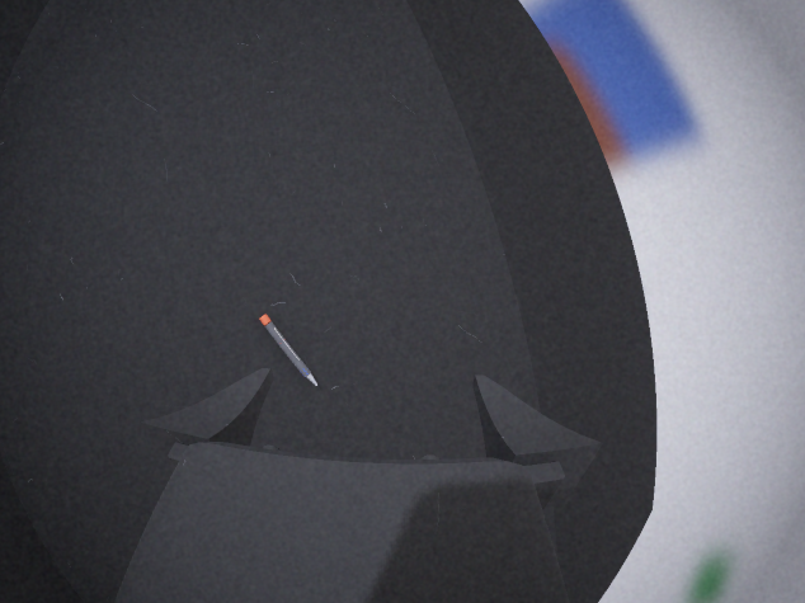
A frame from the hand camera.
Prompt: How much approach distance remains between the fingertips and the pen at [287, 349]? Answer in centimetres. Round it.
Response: 14

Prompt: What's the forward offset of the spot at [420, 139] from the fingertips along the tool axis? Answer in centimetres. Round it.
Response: 39

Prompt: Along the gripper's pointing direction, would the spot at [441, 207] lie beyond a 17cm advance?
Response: yes

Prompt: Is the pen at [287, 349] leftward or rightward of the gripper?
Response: left

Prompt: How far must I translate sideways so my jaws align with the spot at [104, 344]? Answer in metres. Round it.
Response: left 0.25

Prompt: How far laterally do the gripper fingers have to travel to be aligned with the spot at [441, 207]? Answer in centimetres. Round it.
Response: right 6

